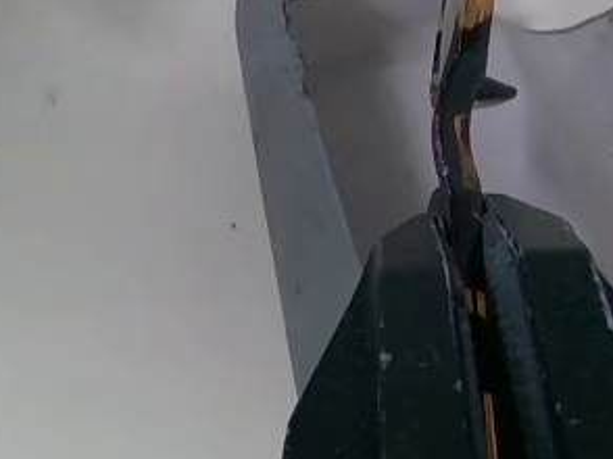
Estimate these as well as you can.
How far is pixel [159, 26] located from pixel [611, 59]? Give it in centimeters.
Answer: Approximately 10.9 centimeters
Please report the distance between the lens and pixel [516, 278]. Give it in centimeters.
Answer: Approximately 7.3 centimeters
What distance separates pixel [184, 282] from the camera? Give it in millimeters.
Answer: Approximately 166 millimeters
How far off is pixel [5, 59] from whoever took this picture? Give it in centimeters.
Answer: Approximately 19.7 centimeters
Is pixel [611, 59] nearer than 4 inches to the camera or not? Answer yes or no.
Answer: No
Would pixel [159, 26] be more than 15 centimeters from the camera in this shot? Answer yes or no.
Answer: Yes
